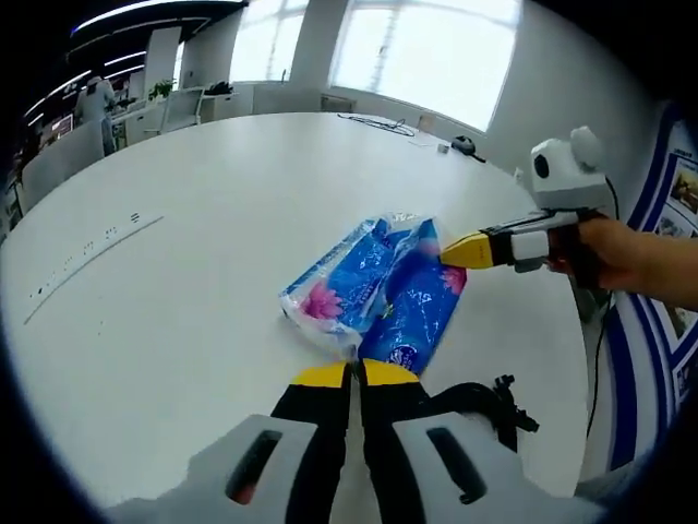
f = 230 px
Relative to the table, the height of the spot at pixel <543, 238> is 10 cm.
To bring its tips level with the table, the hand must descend 3 cm.
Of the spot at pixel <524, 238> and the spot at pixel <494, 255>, the spot at pixel <524, 238> is higher.
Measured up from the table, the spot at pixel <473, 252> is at 6 cm.
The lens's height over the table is 15 cm.
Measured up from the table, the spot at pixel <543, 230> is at 11 cm.
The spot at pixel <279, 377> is 0 cm above the table.
